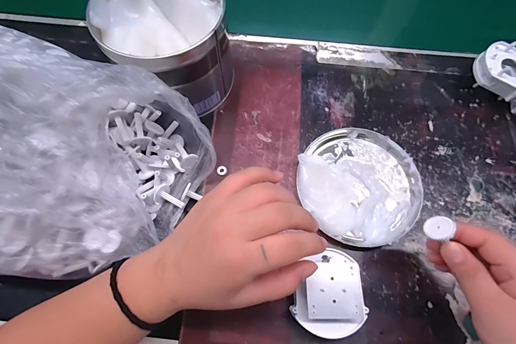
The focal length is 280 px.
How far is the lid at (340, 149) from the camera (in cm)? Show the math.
Endpoints: (362, 128), (362, 247)
Real size: about 12.5 cm
Size in pixels = 247 - 128 = 119 px
Depth = focal length * real size / size in pixels = 280 * 12.5 / 119 = 29.4 cm
